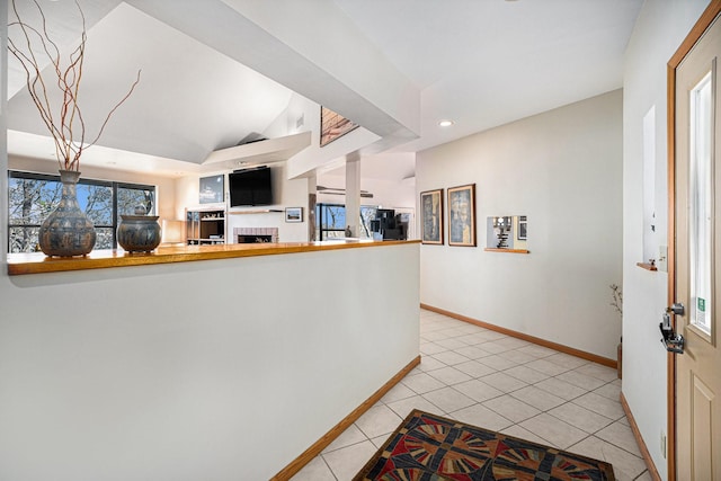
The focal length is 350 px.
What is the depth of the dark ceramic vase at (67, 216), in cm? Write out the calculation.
Opposite edges: (67, 169), (67, 257)
Actual span: about 28.3 cm
Span in pixels = 257 - 169 = 88 px
Depth = focal length * actual span / span in pixels = 350 * 28.3 / 88 = 112.6 cm
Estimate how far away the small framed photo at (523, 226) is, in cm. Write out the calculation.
Opposite edges: (522, 215), (522, 240)
Actual span: about 30.4 cm
Span in pixels = 240 - 215 = 25 px
Depth = focal length * actual span / span in pixels = 350 * 30.4 / 25 = 425.6 cm
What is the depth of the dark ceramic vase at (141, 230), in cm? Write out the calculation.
Opposite edges: (139, 205), (139, 253)
Actual span: about 18.1 cm
Span in pixels = 253 - 205 = 48 px
Depth = focal length * actual span / span in pixels = 350 * 18.1 / 48 = 132.0 cm
